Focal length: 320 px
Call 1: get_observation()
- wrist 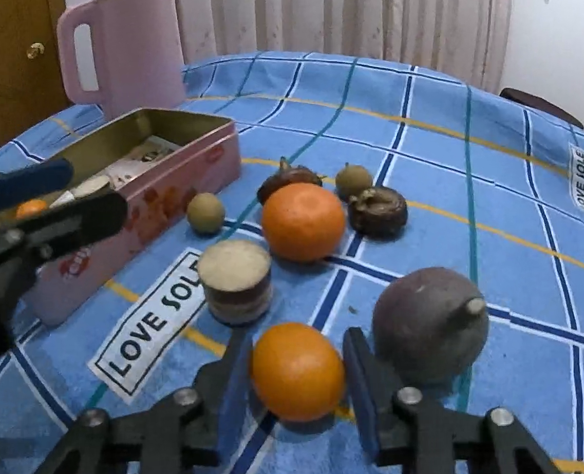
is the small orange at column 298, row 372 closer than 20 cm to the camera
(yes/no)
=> yes
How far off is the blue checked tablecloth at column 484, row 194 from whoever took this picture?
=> The camera is separated from the blue checked tablecloth at column 484, row 194 by 23.4 cm.
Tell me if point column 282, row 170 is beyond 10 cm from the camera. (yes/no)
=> yes
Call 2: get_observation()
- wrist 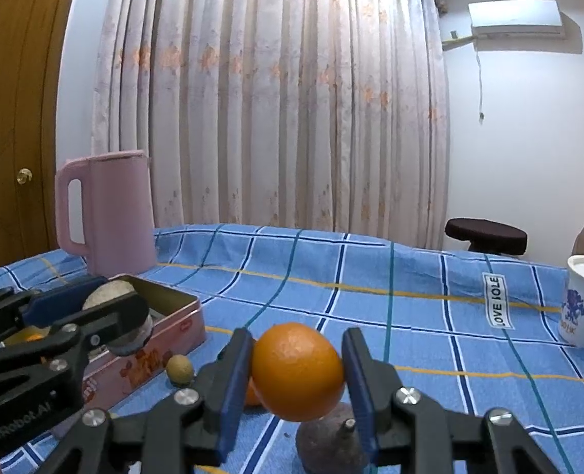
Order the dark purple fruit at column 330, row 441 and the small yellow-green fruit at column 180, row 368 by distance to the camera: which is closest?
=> Checking the dark purple fruit at column 330, row 441 against the small yellow-green fruit at column 180, row 368, the one with less depth is the dark purple fruit.
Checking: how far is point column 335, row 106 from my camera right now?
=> Relative to the camera, point column 335, row 106 sits at a depth of 154.0 cm.
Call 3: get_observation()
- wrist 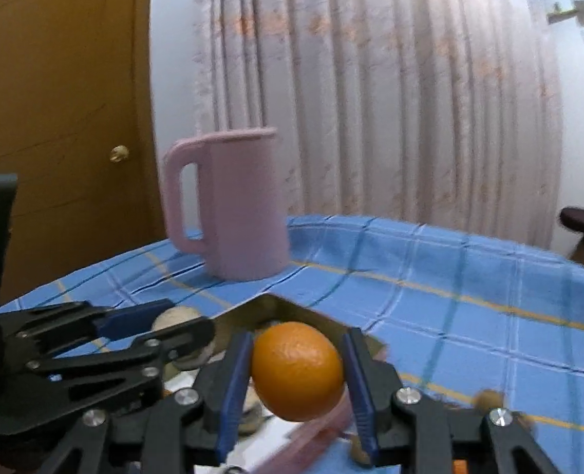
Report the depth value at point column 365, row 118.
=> Point column 365, row 118 appears at a camera distance of 120.4 cm.
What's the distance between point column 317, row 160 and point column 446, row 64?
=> Going straight from point column 317, row 160 to point column 446, row 64 covers 79.0 cm.
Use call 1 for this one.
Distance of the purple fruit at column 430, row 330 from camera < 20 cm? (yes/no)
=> yes
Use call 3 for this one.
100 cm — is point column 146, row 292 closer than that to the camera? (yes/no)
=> yes
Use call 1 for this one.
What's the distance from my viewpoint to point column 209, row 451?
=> The depth of point column 209, row 451 is 5.8 cm.
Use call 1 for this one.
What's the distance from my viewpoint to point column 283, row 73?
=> The distance between the lens and point column 283, row 73 is 40.7 cm.
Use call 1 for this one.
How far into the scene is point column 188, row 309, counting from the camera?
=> The depth of point column 188, row 309 is 15.7 cm.
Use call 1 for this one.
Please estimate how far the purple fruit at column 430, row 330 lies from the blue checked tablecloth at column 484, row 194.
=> Measured point to point, the purple fruit at column 430, row 330 and the blue checked tablecloth at column 484, row 194 are 19.2 cm apart.
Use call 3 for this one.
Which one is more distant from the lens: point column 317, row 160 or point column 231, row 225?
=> Given point column 317, row 160 and point column 231, row 225, the farther one from the lens is point column 317, row 160.
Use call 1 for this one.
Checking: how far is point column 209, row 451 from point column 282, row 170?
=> Straight-line distance, point column 209, row 451 to point column 282, row 170: 17.3 cm.
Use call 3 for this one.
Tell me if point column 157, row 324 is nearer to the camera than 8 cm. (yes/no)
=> no
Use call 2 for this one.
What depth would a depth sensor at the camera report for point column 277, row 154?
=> Point column 277, row 154 has a depth from the camera of 139.8 cm.
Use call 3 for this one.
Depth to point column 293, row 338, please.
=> The depth of point column 293, row 338 is 10.7 cm.
